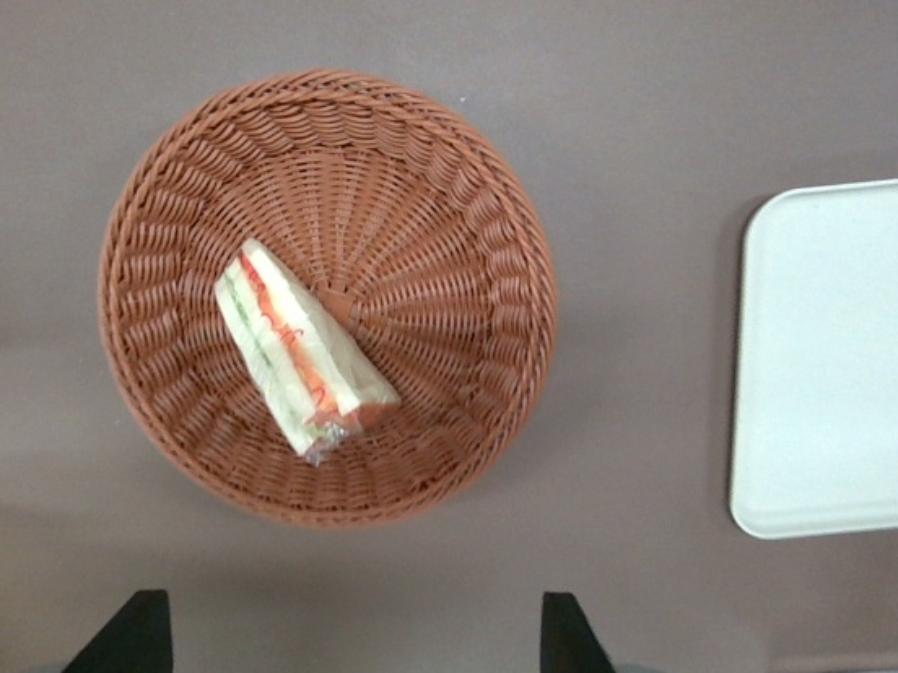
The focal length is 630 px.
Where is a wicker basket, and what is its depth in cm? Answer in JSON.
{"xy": [194, 181], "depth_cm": 40.2}
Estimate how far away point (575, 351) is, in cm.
46.5
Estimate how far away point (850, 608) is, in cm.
52.9
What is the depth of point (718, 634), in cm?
53.7
